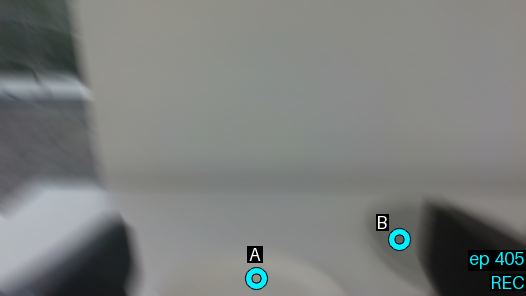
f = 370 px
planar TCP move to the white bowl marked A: Left 1.1 cm, then down 20.9 cm.
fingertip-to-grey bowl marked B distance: 41.4 cm.
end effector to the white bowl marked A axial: 23.4 cm.
